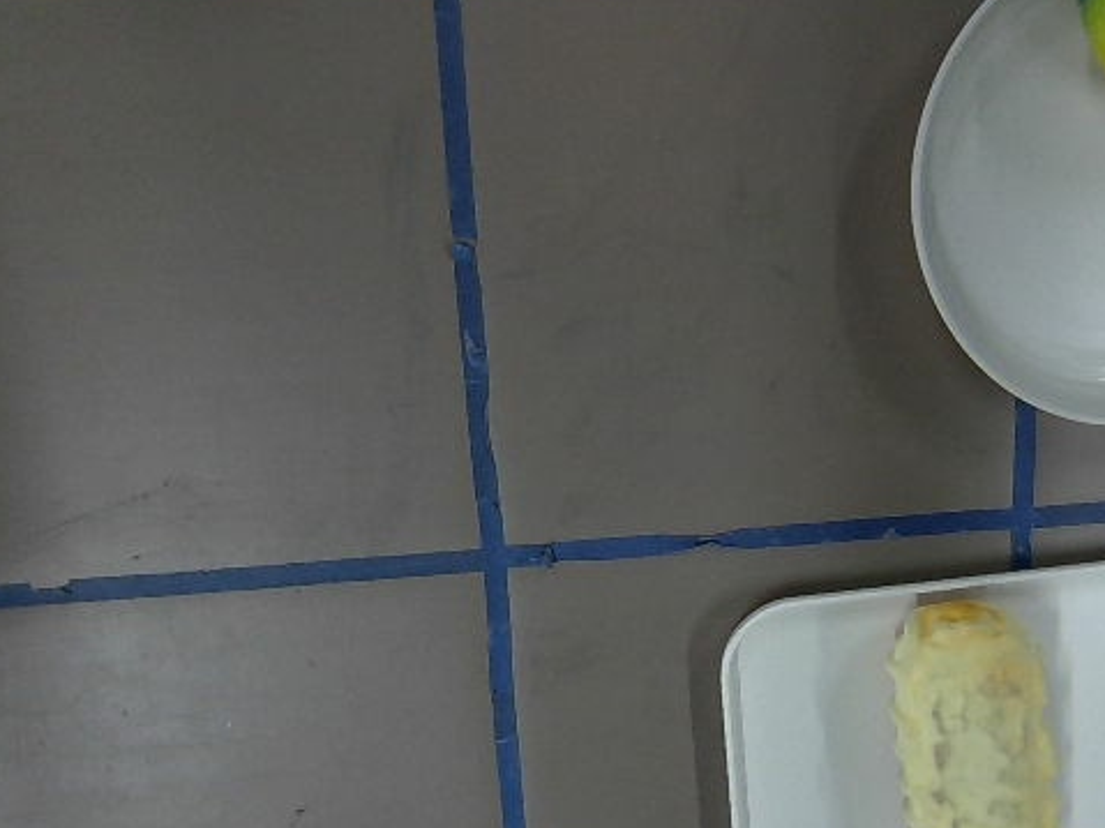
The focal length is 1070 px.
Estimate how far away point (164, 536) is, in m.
0.442
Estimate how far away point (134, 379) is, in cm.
42.8
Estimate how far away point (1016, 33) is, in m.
0.429
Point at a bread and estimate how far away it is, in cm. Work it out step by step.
Position in the image: (976, 757)
Edge pixels: (903, 776), (1054, 757)
Apparent span = √((1054 − 903)² + (776 − 757)²) = 152 px
True span ≈ 6.6 cm
Depth = focal length × true span / apparent span = 1070 × 6.6 / 152 = 46.5 cm
